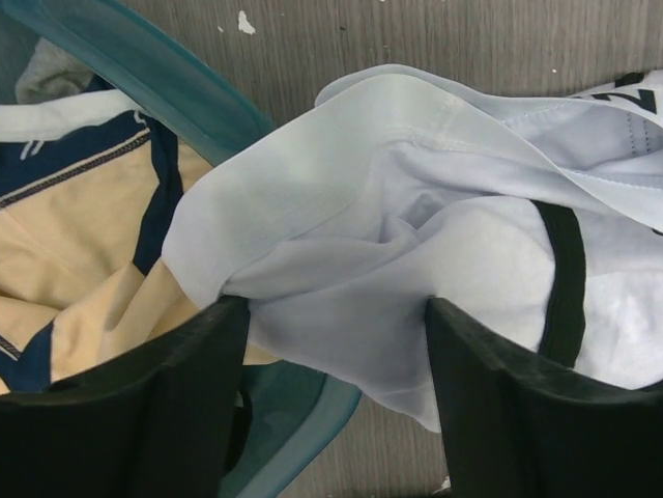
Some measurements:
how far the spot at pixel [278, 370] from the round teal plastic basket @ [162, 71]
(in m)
0.173 m
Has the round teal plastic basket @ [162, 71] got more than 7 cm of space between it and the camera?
yes
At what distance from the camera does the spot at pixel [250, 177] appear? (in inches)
5.3 in
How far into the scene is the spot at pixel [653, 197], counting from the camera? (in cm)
15.1 cm
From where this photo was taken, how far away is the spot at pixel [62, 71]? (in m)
0.207 m
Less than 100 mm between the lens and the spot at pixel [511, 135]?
no
